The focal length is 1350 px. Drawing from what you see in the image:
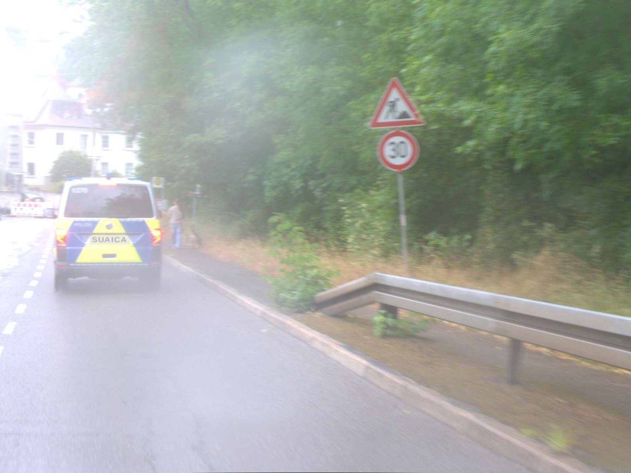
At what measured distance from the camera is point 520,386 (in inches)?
403

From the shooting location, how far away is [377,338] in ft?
45.6

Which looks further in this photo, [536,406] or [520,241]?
[520,241]

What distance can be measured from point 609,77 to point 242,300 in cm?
910

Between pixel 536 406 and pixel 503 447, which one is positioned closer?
pixel 503 447

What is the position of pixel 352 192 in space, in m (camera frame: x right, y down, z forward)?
(0.80, -0.95, 29.10)

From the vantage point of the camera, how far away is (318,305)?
1736 centimetres

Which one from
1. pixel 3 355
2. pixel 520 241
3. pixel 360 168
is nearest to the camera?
pixel 3 355

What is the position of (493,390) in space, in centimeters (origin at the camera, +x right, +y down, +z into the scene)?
(132, 114, 1002)

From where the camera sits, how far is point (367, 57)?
26455mm

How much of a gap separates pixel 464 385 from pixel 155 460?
3.01 m

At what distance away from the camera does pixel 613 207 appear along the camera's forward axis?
637 inches

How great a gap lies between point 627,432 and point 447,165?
1333cm

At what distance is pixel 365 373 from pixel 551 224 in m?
9.03

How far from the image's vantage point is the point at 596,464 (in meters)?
7.25

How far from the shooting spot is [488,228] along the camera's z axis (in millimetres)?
21672

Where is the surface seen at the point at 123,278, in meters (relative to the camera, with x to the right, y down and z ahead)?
(-3.18, 0.70, 22.36)

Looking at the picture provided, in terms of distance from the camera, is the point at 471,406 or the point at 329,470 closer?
the point at 329,470

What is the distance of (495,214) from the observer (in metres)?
20.9

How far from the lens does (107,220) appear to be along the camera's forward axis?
2231cm

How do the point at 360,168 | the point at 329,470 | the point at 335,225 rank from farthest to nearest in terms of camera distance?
the point at 335,225, the point at 360,168, the point at 329,470

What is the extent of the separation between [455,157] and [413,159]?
88.3 inches

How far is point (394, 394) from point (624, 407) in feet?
6.86
